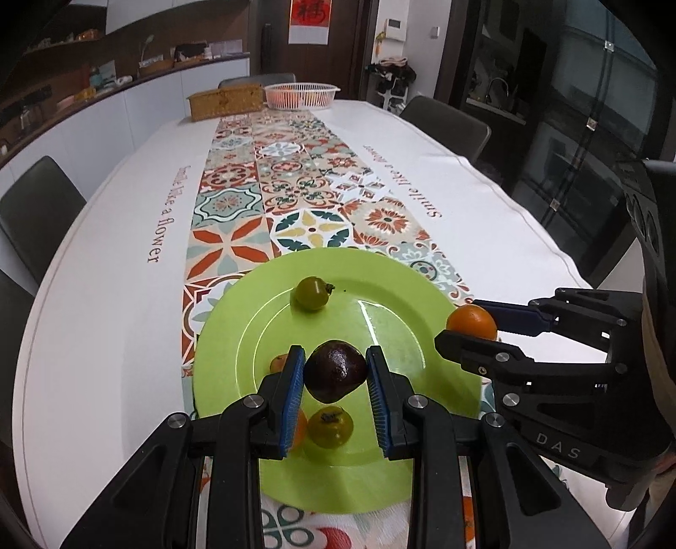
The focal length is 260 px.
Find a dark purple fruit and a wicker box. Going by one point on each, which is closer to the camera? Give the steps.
Dark purple fruit: pixel (336, 368), depth: about 10.4 cm
Wicker box: pixel (245, 98), depth: about 64.9 cm
Comparison: 10.4 < 64.9
Closer to the camera: dark purple fruit
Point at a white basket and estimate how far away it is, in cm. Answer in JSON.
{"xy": [301, 96], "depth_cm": 68.7}
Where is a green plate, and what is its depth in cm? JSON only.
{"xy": [383, 303], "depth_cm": 22.8}
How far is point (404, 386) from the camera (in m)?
0.086
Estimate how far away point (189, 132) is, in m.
0.567
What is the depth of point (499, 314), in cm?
13.7
